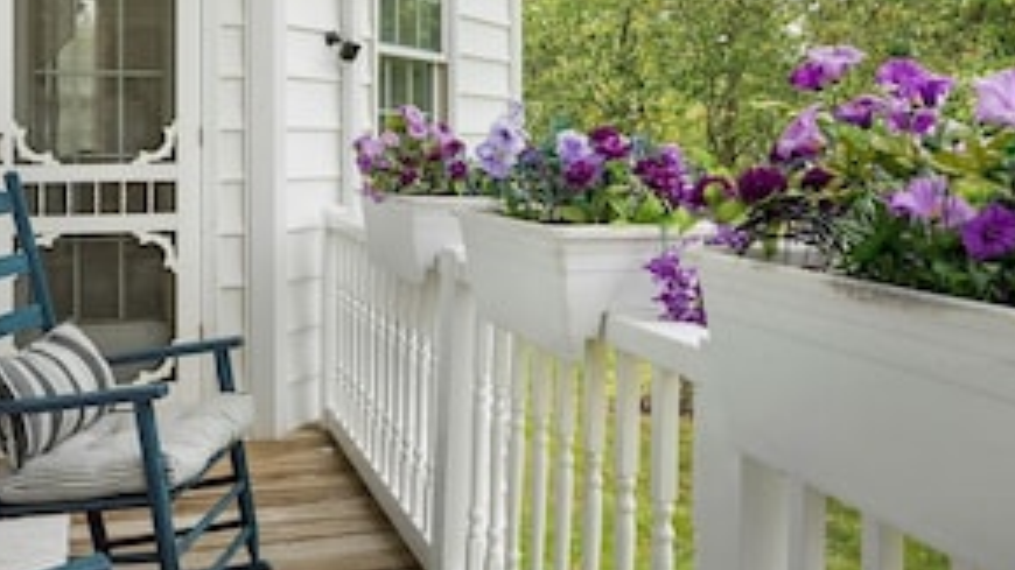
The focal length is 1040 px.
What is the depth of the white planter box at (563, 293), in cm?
168.8
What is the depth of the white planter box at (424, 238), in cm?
280.5
